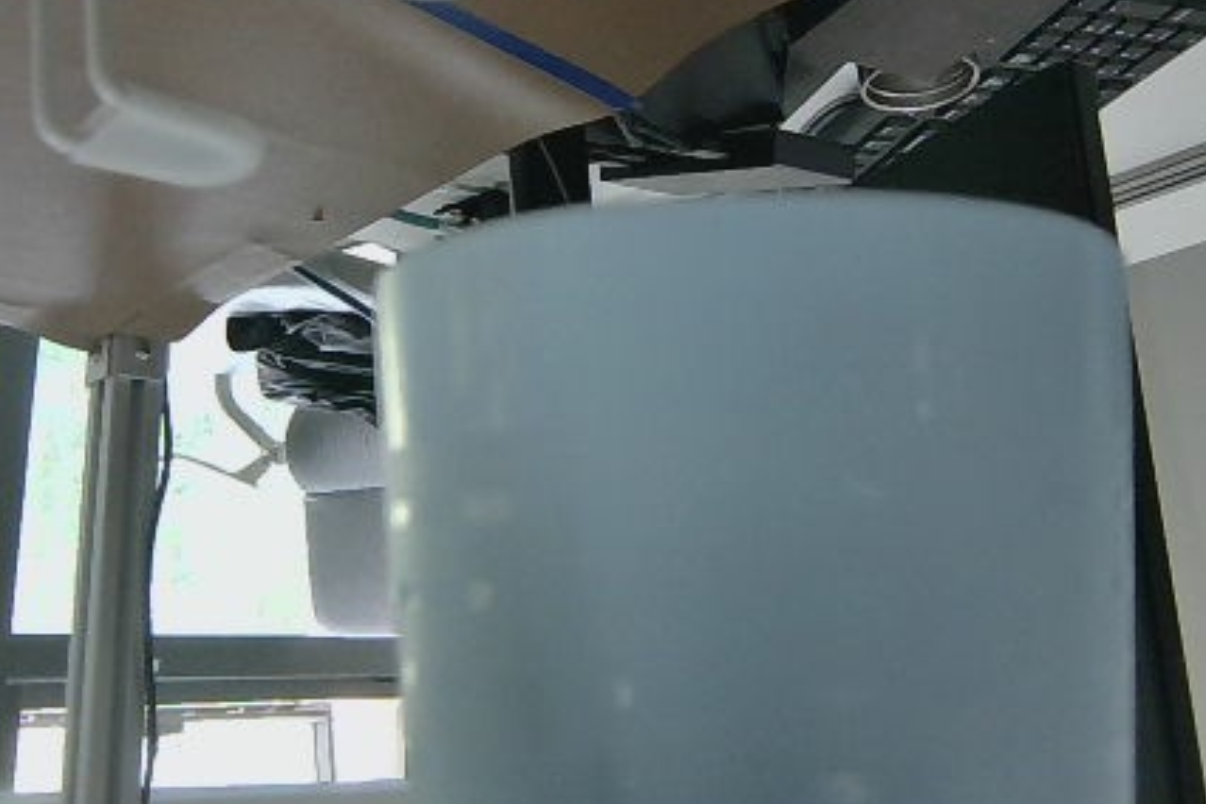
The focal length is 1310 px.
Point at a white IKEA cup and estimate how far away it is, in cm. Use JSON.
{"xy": [762, 474], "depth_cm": 11.5}
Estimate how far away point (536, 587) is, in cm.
12.1
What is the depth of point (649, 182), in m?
0.75
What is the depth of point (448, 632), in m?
0.13
